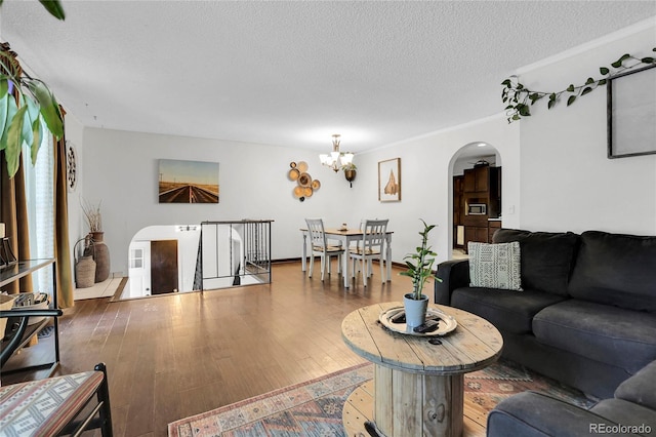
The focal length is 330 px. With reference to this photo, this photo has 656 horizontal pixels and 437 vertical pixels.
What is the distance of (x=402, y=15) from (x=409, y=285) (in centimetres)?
335

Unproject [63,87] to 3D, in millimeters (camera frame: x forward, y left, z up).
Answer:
(3311, 2691, 1327)

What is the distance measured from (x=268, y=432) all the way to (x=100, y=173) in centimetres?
504

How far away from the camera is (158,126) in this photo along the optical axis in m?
4.94

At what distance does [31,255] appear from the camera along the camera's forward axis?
2852 mm

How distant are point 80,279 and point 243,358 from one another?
328 centimetres

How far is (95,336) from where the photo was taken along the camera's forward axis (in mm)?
2752

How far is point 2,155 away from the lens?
226 cm

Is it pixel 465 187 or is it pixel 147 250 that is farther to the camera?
pixel 465 187

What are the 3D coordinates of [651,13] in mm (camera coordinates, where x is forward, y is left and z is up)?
(2148, -2131, 1348)

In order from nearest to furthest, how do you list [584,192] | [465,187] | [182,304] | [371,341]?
[371,341] → [584,192] → [182,304] → [465,187]

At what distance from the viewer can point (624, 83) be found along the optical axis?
7.76ft

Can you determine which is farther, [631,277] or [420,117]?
[420,117]

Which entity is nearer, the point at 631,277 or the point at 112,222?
the point at 631,277

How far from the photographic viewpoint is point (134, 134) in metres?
5.26

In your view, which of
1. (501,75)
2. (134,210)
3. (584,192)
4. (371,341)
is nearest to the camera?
(371,341)

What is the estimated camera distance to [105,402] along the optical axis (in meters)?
1.37

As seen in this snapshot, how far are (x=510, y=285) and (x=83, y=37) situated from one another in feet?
11.9

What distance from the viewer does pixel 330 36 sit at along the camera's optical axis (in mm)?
2377

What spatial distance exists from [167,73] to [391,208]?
4.42 m

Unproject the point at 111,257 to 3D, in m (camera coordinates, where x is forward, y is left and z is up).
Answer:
(5.13, 3.41, -0.62)

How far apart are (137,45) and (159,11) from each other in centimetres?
55

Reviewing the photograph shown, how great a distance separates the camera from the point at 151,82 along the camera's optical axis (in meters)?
3.18
